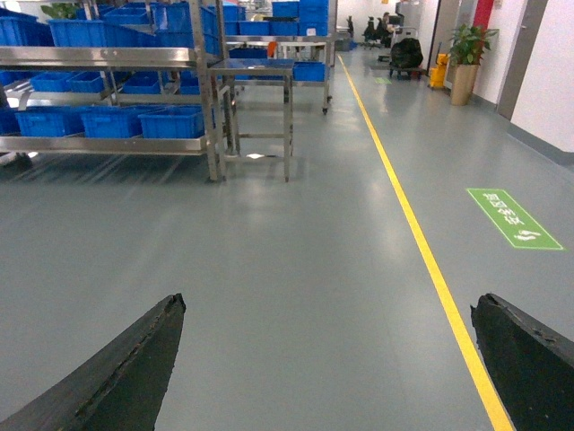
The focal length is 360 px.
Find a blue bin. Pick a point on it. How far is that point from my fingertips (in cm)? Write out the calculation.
Where the fingertips would meet: at (324, 305), depth: about 10.1 cm
Blue bin: at (174, 121), depth: about 230.0 cm
Ahead = object depth - fingertip depth = 230.0 - 10.1 = 219.9 cm
Right of the fingertips: about -76.7 cm
Down from the fingertips: about -67.9 cm
Straight-line distance = sqrt(ahead^2 + right^2 + down^2) = sqrt(219.9^2 + (-76.7)^2 + (-67.9)^2) = 242.6 cm
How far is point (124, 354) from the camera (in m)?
0.07
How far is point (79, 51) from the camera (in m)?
2.09
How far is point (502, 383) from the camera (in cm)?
8.8
